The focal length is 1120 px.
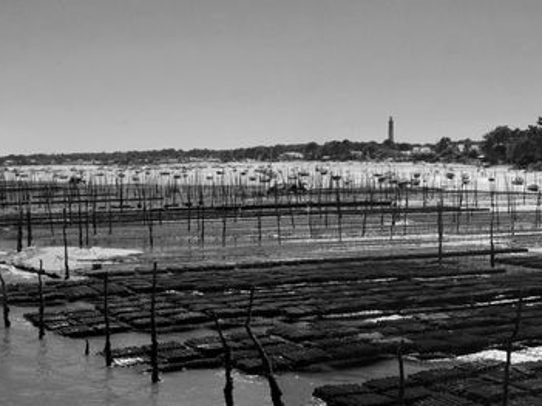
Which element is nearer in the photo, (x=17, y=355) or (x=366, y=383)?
(x=366, y=383)

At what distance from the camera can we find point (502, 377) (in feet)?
50.4

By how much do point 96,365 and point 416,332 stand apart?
5.43 meters

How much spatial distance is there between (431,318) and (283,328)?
290cm

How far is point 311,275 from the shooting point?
1136 inches

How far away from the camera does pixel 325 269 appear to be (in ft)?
99.8

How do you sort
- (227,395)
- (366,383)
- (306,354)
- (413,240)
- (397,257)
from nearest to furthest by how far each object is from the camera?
(227,395) < (366,383) < (306,354) < (397,257) < (413,240)

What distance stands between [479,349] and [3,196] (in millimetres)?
59048

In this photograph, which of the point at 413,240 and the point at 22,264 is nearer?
the point at 22,264

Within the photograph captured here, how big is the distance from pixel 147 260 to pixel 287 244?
683 centimetres

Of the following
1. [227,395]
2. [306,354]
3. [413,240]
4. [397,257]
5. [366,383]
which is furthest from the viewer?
[413,240]

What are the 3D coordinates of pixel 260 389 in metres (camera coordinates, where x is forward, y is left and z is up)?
(16.50, 0.15, -2.71)

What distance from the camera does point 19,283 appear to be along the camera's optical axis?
95.4ft

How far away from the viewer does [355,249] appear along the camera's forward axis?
124 feet

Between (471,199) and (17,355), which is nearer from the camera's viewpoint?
(17,355)

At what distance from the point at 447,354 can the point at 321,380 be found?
2.38 meters

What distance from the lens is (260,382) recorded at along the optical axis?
16899mm

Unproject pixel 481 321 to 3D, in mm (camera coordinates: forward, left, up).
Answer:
(20307, -3829, -2183)

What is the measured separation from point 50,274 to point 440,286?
433 inches

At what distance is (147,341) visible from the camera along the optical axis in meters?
20.9

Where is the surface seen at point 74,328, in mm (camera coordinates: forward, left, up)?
(21605, 3601, -2326)

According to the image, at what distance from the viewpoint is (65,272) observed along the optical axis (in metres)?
30.6

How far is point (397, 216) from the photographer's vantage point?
179 feet
